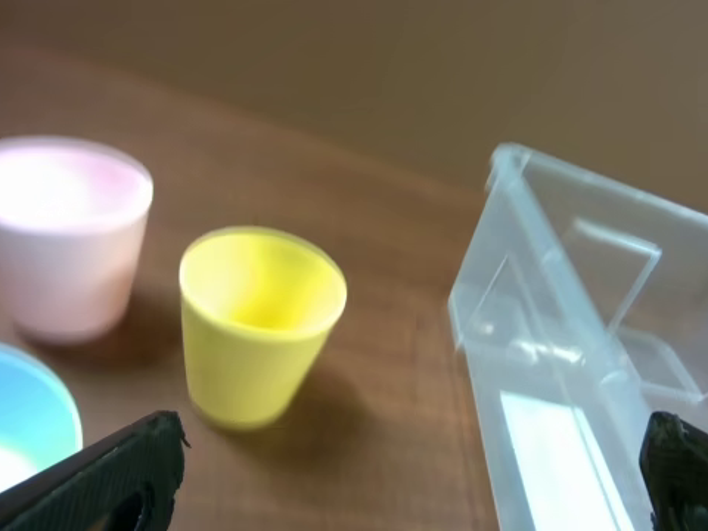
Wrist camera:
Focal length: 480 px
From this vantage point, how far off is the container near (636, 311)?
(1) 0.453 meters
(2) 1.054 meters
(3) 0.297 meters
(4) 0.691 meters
1

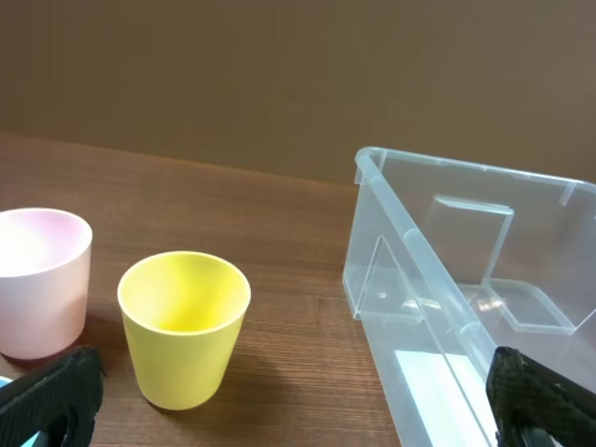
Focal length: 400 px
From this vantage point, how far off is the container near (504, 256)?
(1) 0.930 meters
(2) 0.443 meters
2

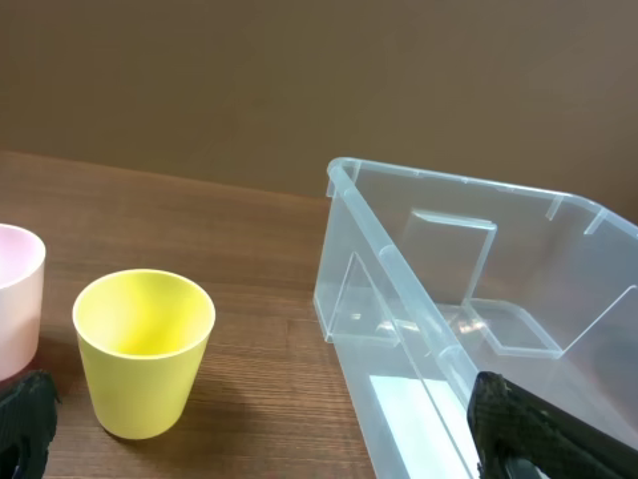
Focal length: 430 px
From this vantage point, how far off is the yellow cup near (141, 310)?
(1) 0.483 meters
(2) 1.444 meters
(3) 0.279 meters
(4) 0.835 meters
3

